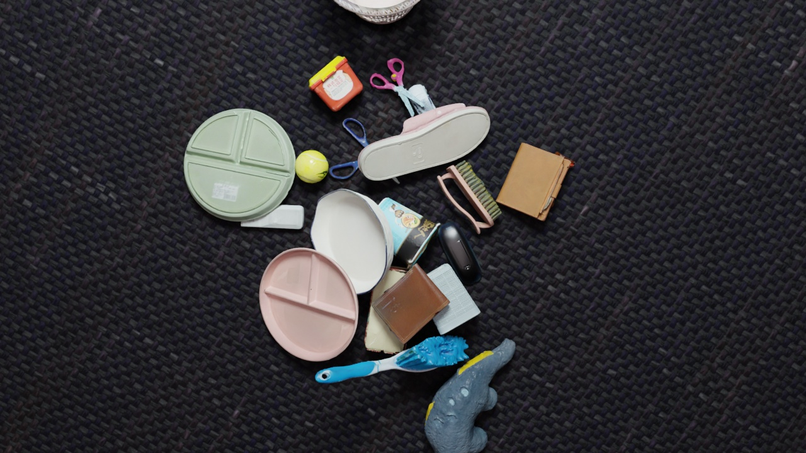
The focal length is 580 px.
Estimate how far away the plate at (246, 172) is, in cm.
115.4
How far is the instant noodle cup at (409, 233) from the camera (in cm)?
113.6
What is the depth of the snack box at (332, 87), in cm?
113.1
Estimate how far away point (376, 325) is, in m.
1.117
